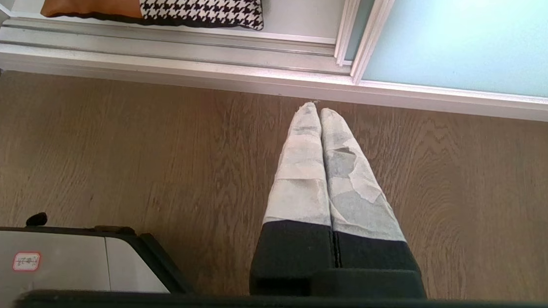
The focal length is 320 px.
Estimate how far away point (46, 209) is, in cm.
67.3
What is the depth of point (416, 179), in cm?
69.9
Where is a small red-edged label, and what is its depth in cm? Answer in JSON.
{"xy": [25, 259], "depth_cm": 40.0}
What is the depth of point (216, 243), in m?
0.656
